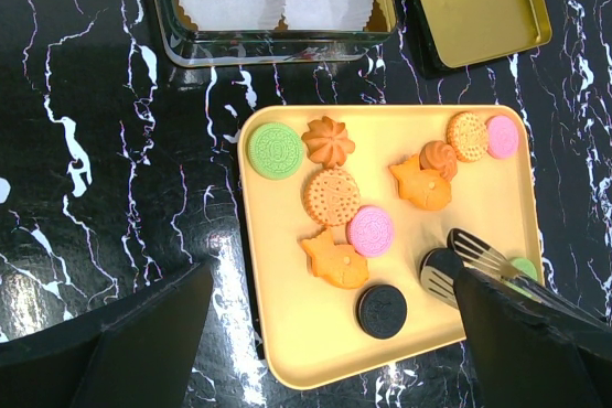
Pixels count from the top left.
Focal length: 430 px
The gripper backs away from the yellow tray at pixel (317, 344) by moving to the right.
Along the image's vertical axis, the pink cookie at pixel (371, 231) is displaced from the yellow tray at pixel (317, 344) in this direction: up.
Vertical direction of the round orange cookie at pixel (331, 197) from the yellow tray at pixel (317, 344) in the frame: up
Direction to move the gripper sideways, away from the pink cookie at pixel (371, 231): left.
